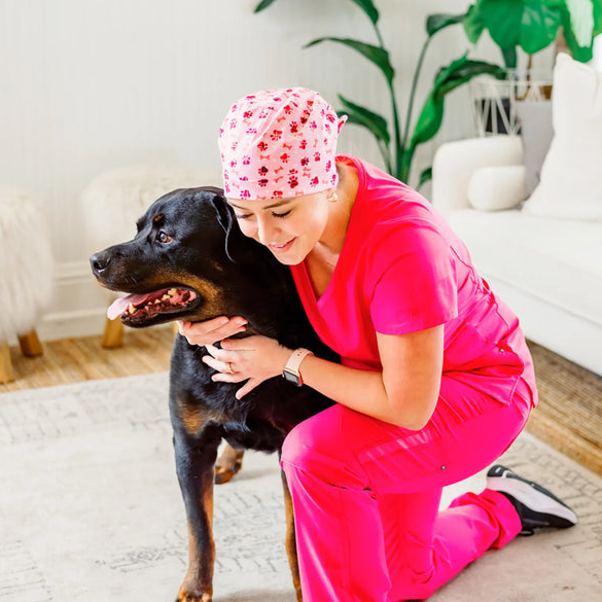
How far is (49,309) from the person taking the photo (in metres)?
3.44

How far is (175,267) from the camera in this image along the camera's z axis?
1.60m

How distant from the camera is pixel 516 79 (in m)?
3.83

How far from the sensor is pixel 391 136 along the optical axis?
13.2 feet

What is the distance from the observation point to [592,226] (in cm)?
289

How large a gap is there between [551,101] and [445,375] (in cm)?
182

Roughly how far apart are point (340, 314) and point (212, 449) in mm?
389

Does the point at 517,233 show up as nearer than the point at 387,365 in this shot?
No

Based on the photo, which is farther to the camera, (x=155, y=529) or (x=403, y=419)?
(x=155, y=529)

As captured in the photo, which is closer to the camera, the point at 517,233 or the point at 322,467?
the point at 322,467

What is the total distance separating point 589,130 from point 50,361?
6.11 ft

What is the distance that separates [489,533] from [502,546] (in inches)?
2.8

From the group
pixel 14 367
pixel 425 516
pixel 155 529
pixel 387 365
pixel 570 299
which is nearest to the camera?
pixel 387 365

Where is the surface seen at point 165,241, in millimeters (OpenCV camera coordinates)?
(-219, -96, 1610)

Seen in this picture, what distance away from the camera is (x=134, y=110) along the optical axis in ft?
11.7

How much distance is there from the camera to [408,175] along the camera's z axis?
12.6 ft

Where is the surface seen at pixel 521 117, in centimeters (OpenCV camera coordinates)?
(73, -60, 327)

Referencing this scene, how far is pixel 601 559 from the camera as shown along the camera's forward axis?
2.02 meters

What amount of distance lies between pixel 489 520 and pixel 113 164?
2.08 meters

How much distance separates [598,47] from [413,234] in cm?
282

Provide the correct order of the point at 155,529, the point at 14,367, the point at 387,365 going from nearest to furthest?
1. the point at 387,365
2. the point at 155,529
3. the point at 14,367

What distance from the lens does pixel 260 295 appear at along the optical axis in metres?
1.66

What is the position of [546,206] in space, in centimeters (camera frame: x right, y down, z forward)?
(75, -29, 303)
